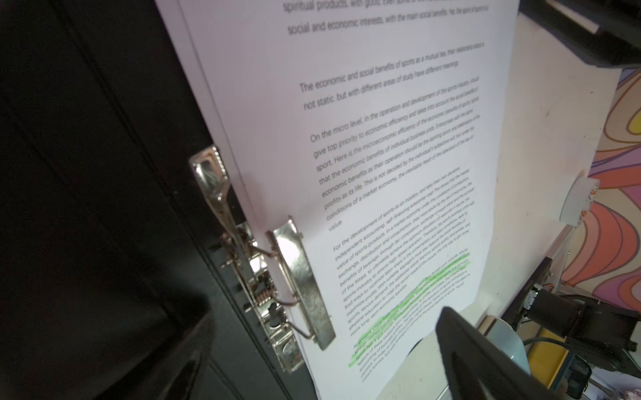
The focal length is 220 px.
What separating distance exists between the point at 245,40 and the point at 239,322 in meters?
0.110

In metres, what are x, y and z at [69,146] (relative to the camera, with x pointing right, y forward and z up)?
(-0.069, 0.061, 0.013)

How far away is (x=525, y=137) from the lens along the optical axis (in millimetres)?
235

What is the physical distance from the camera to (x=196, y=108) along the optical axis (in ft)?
0.243

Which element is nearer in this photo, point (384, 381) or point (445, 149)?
point (445, 149)

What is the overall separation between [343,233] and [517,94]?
206mm

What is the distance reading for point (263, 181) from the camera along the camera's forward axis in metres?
0.093

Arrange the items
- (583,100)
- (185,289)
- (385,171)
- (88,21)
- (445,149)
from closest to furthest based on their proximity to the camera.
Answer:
1. (88,21)
2. (185,289)
3. (385,171)
4. (445,149)
5. (583,100)

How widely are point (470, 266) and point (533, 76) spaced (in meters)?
0.183

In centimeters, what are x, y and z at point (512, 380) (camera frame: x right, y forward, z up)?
(5.1, 6.0, -4.6)

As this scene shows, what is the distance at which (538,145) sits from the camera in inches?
10.43

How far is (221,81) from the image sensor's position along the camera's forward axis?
7.5 centimetres

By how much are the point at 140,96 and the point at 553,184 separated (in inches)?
19.64

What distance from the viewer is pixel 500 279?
333 millimetres

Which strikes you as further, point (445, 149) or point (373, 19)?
point (445, 149)

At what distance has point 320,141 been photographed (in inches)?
4.00

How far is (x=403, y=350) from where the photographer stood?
210mm

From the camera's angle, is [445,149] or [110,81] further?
[445,149]

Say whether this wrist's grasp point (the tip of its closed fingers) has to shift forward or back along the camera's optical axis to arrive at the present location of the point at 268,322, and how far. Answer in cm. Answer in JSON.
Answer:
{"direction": "forward", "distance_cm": 2.0}

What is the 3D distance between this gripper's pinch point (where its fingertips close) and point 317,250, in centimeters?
3.5

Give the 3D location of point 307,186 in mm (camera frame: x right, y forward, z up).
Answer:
(-7, 104, 5)

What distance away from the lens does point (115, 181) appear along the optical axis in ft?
0.224

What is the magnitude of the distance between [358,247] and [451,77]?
0.114 meters

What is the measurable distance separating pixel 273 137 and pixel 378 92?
0.191 ft

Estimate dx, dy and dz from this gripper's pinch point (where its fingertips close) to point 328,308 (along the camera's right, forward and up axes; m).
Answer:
(0.005, 0.041, -0.012)

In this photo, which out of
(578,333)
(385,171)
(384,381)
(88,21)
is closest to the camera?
(88,21)

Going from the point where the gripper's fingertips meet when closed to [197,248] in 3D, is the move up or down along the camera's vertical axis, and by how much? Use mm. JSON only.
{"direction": "up", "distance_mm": 32}
